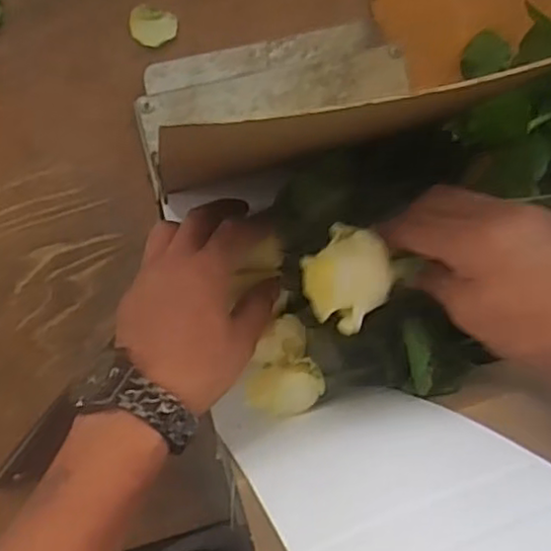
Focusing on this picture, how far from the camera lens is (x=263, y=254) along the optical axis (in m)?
0.46

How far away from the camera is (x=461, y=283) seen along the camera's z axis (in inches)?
14.50

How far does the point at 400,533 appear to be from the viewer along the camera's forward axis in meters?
0.28

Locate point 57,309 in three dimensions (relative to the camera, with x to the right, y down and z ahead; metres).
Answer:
(-0.172, 0.027, 0.531)

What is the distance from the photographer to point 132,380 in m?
0.36

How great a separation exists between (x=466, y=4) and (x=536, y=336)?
0.34m

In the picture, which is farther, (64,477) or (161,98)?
(161,98)

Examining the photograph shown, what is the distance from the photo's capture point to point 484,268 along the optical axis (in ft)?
1.16

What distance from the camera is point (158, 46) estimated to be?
53.5 cm

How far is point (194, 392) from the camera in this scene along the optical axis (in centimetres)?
37.0

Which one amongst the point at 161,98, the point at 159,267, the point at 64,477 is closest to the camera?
the point at 64,477

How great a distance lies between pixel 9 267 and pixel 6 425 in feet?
0.40

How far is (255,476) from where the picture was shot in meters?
0.36

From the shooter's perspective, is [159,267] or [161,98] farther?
[161,98]

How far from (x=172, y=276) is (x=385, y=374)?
16.2cm

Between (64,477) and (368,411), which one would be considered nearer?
(64,477)

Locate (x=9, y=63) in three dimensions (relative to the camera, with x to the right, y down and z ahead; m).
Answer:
(-0.210, -0.167, 0.525)

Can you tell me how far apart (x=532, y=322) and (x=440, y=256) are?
0.06 metres

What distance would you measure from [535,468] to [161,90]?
37.8 centimetres

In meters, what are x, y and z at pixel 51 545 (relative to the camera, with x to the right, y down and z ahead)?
(-0.106, 0.128, 0.319)

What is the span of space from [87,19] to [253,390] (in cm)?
31.9

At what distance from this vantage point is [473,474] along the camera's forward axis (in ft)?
1.00

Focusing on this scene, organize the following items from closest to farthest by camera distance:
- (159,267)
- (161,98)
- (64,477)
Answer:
(64,477), (159,267), (161,98)
